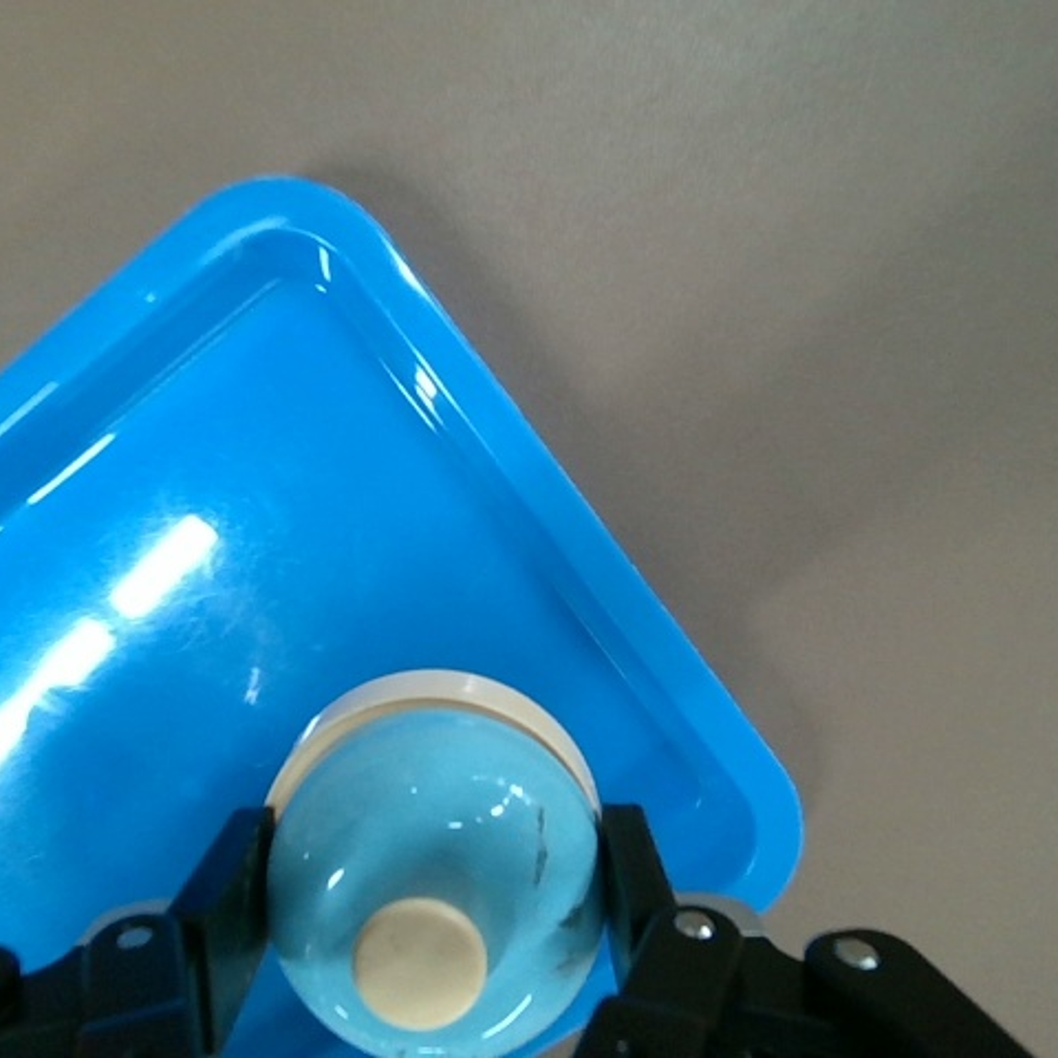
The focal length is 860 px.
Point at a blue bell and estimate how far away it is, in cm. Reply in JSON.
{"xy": [428, 876], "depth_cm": 12.5}
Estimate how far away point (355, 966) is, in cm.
12.0
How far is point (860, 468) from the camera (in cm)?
26.7
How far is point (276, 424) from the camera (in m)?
0.26
